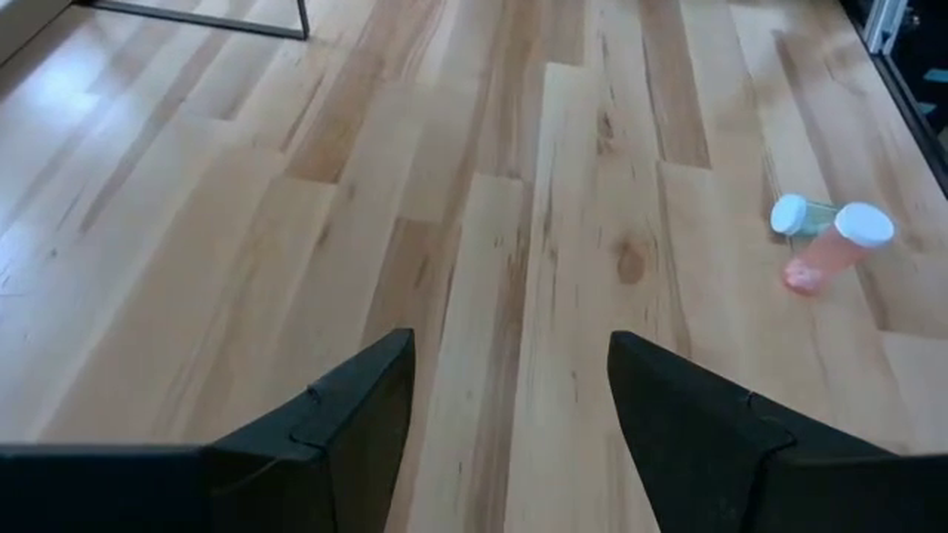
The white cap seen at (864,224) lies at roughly 10 inches from the camera.
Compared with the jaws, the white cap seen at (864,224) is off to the right.
